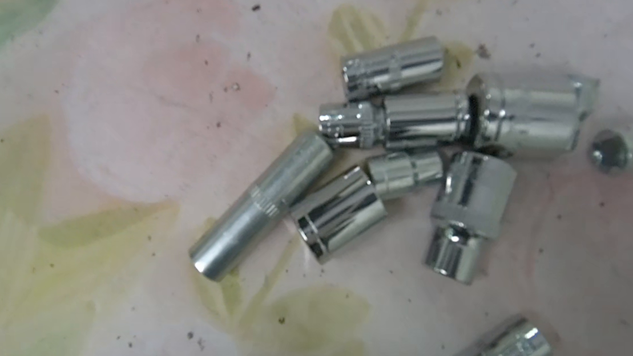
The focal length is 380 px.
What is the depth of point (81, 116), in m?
0.12
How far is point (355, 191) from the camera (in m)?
0.10
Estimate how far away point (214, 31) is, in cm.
11.5
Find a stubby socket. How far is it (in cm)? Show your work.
Location: (469, 207)
Edges: (447, 275), (487, 155)
Size in the image = √((487 − 447)² + (275 − 155)²) = 126 px
Actual size ≈ 2.9 cm
Depth = focal length × actual size ÷ size in the image = 380 × 2.9 ÷ 126 = 8.7 cm
